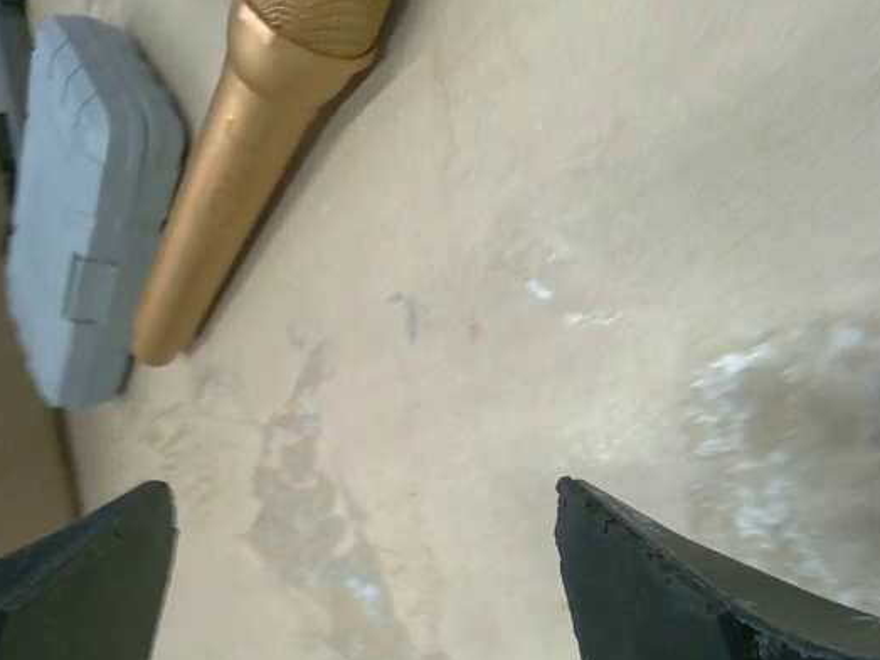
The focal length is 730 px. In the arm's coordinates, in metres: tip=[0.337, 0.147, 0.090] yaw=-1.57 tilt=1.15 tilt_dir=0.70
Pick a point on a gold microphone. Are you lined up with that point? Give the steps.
Gold microphone: at (302, 36)
Spot straight below the gripper: (597, 501)
Gap right in the picture ~ -0.077 m
Gap up in the picture ~ 0.138 m
Picture right, in the arm's axes = (cos(yaw), sin(yaw)) = (cos(-1.57), sin(-1.57)) = (0.001, -1.000)
Picture up, in the arm's axes = (-sin(yaw), cos(yaw)) = (1.000, 0.001)
Move = gap right * picture right + gap up * picture up = -0.077 * (0.001, -1.000) + 0.138 * (1.000, 0.001) = (0.138, 0.077) m
New position = tip + move = (0.337, 0.147) + (0.138, 0.077) = (0.475, 0.224) m
Distance to move = sqrt(0.138**2 + 0.077**2) = 0.158 m
Lined up (within 0.02 m)? 0.158 >= 0.02, so no
